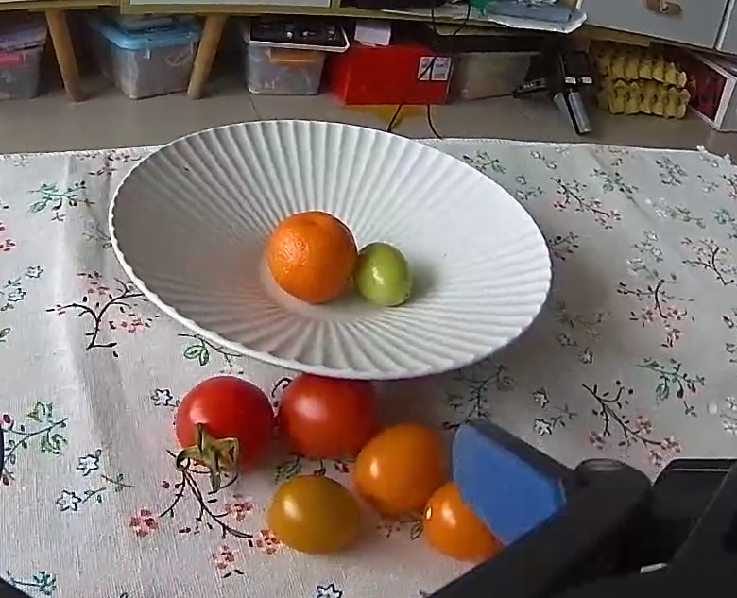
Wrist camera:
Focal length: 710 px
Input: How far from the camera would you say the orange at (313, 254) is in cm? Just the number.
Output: 31.4
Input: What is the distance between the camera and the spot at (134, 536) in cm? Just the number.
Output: 22.9
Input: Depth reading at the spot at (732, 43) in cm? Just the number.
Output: 153.3
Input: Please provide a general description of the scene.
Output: A wide white dish with a ribbed surface holds fruit on a table covered with a floral cloth, and several round red, orange and yellowish fruits lie in front of it. Part of a gripper with a blue pad is visible at the lower right. Storage containers and a red box stand on the floor in the background.
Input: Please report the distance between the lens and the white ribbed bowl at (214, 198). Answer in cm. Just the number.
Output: 35.6
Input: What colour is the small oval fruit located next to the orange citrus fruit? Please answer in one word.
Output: Green
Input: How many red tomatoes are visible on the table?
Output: Two red tomatoes.
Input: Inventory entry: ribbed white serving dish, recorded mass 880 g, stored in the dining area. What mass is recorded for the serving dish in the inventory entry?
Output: The recorded mass of the serving dish is 880 g.
